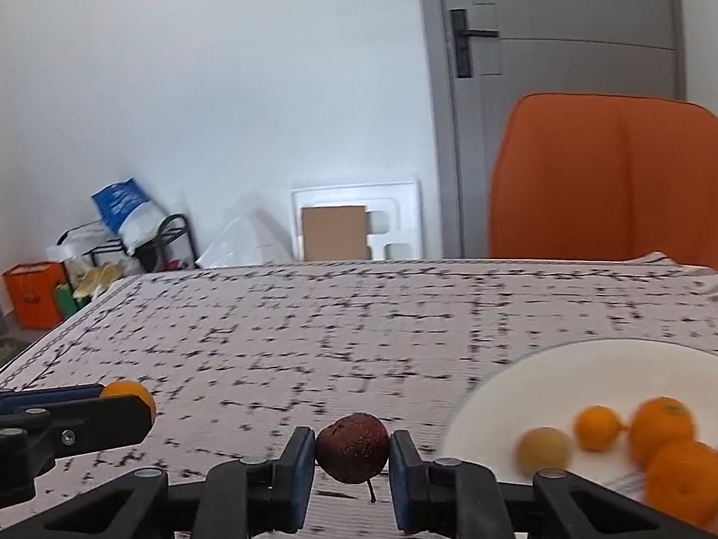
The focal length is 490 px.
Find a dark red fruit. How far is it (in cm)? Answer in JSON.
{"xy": [350, 447], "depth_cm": 12.5}
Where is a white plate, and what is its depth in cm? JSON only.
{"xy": [546, 388], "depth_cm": 24.8}
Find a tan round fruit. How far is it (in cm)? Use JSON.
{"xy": [543, 447], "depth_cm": 21.3}
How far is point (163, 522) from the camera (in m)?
0.08
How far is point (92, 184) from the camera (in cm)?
192.6
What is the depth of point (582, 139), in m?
0.62
